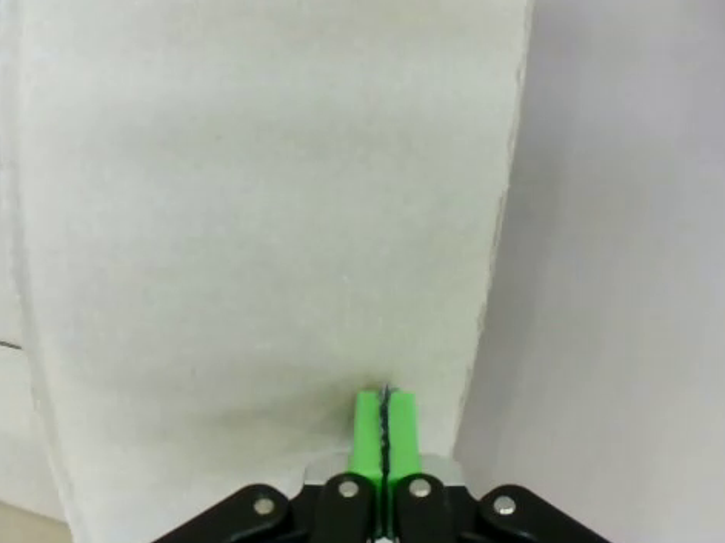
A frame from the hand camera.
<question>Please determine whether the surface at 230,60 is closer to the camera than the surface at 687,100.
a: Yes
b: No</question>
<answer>a</answer>
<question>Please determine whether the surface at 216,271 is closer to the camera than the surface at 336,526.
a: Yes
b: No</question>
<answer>b</answer>
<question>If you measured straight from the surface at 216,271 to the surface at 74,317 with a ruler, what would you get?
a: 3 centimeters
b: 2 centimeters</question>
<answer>a</answer>
